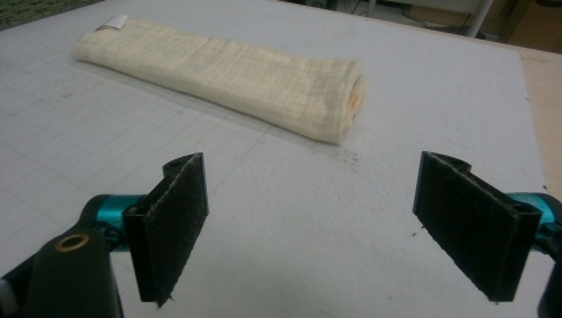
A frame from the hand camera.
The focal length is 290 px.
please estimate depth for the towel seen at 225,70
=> 0.257 metres.
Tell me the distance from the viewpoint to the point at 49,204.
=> 0.176 metres.
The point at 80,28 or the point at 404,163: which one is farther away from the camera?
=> The point at 80,28.
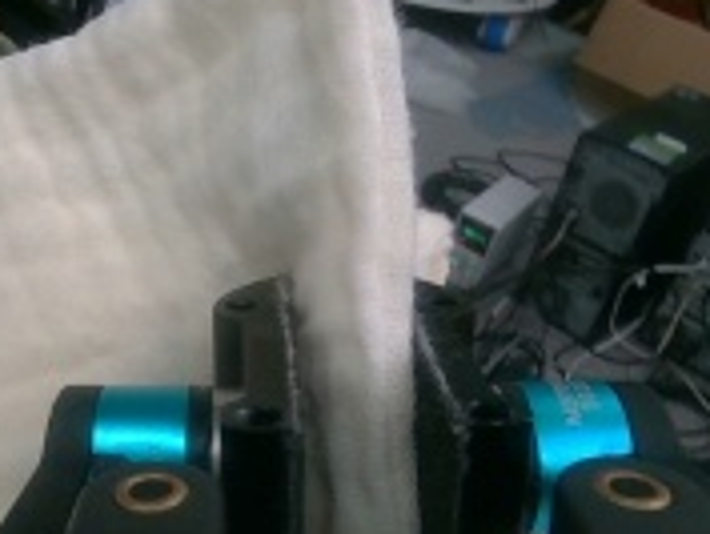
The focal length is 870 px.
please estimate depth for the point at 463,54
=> 2.798 metres.
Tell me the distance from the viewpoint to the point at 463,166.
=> 2.176 metres.
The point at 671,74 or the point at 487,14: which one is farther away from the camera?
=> The point at 487,14.
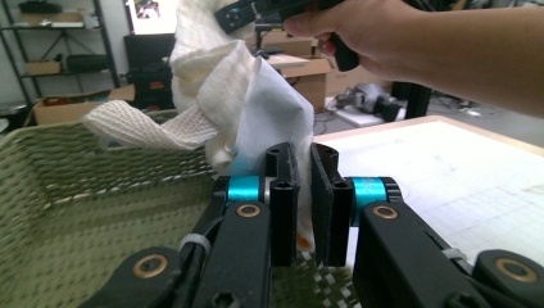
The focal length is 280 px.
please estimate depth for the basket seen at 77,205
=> 0.395 metres.
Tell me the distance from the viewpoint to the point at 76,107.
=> 2.225 metres.
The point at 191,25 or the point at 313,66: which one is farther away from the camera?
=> The point at 313,66.
